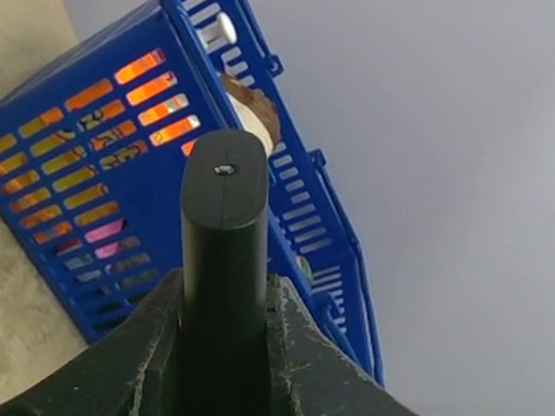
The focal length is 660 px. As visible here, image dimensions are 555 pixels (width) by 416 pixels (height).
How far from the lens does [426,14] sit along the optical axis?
0.73 metres

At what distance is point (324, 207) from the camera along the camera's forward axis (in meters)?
0.74

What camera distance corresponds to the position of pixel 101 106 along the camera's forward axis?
439mm

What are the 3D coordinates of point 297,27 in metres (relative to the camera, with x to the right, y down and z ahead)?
(0.023, -0.213, 0.762)

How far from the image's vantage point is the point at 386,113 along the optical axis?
0.76 meters

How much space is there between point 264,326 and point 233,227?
0.02 meters

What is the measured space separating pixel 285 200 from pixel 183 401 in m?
0.63

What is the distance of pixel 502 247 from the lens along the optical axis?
75.3 centimetres

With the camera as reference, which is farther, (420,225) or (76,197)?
(420,225)

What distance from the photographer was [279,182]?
735 mm

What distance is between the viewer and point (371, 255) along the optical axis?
78.2 cm

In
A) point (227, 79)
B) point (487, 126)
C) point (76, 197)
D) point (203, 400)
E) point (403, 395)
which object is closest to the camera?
point (203, 400)

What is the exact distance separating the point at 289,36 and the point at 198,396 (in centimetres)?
69.4

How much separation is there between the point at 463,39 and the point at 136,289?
462 millimetres

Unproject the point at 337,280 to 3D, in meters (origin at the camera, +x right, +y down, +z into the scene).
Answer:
(0.067, 0.081, 0.738)

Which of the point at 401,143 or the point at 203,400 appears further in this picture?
the point at 401,143

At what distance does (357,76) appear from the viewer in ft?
2.48

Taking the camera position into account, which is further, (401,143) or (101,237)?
(401,143)

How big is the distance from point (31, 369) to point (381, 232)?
1.437 feet

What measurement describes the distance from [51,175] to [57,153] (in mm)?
19

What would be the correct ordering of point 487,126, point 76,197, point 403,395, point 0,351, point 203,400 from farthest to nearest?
point 403,395
point 487,126
point 76,197
point 0,351
point 203,400

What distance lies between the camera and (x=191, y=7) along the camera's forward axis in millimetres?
646

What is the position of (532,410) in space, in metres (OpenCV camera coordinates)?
(0.296, 0.234, 0.772)
